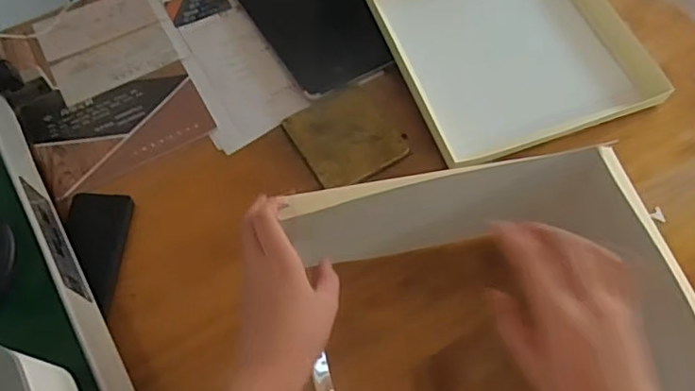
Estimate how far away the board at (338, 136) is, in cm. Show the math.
Edges: (308, 165), (388, 116)
Actual size ≈ 12.0 cm
Size in pixels = √((388 − 308)² + (165 − 116)²) = 94 px
Focal length ≈ 570 px
Distance from the camera = focal length × actual size / size in pixels = 570 × 12.0 / 94 = 72.8 cm
